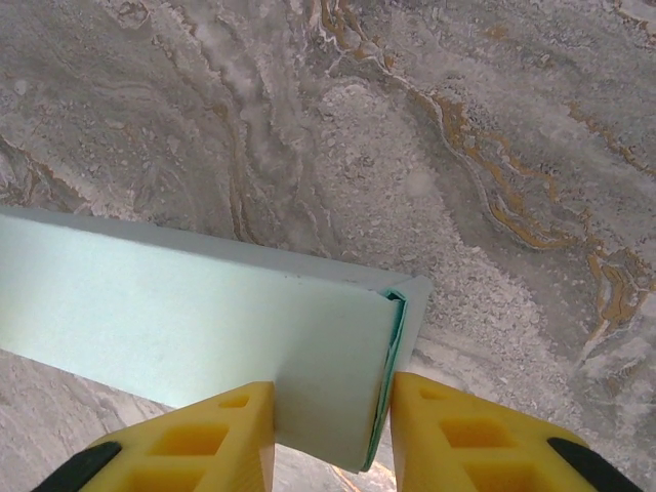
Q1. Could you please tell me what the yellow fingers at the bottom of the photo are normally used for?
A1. They are normally used for gripping and holding objects.

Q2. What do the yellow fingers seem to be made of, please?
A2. They seem to be made of plastic.

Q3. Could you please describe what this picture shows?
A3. A long, pale box-like object with a dark green edge at one end lies on a grey and brown marble-patterned surface, with two yellow gripper fingers reaching in from the bottom of the view.

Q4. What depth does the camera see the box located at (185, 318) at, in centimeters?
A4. 10.2 centimeters.

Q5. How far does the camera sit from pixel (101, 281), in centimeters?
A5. 11.0 centimeters.

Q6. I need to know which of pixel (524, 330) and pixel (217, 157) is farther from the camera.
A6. Pixel (217, 157).

